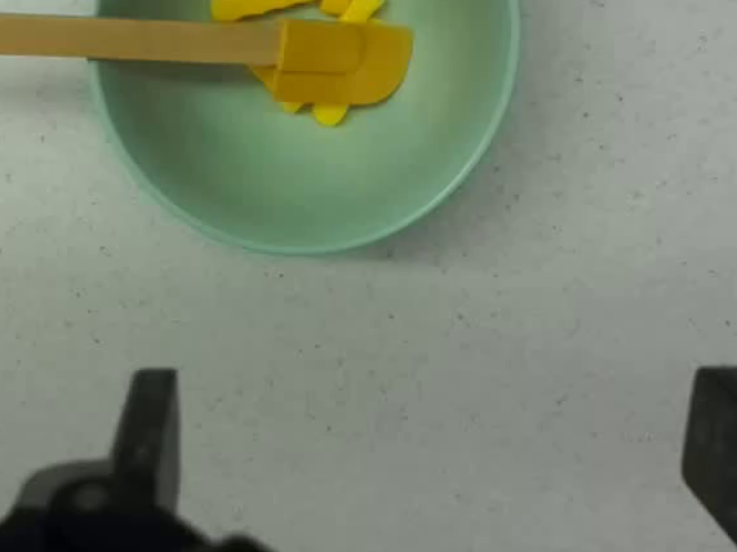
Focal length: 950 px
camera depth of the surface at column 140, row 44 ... 37.0 centimeters.
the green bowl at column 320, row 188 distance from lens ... 44.3 centimeters.
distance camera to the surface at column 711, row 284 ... 51.4 centimeters.
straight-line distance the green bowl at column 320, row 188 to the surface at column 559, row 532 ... 26.2 centimeters.
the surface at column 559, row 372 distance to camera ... 52.7 centimeters.
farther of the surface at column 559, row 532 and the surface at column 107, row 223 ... The surface at column 559, row 532.
